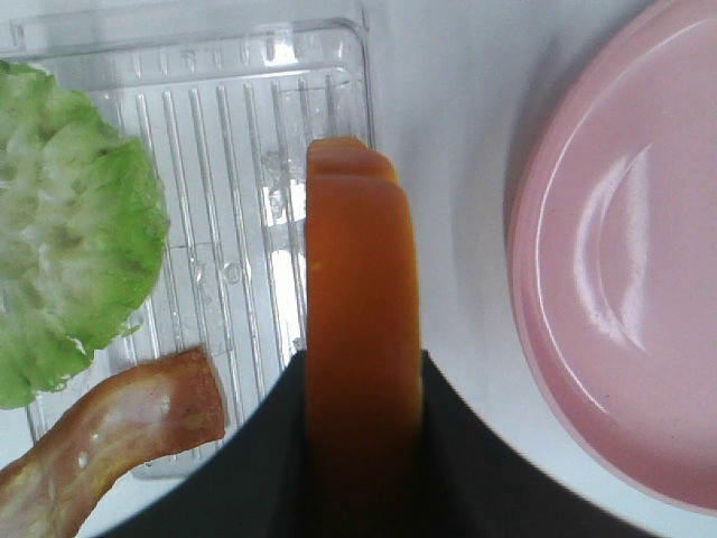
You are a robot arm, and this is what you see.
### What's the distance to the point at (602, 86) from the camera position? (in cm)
Looks like 20.8 cm.

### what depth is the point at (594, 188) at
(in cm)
It's about 22.1 cm away.

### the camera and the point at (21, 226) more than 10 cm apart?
yes

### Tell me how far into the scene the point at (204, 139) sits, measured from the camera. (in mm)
It's 229 mm away.

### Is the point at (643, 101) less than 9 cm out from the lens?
no

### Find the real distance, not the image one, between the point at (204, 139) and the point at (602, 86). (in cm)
Somewhere around 15.7 cm.

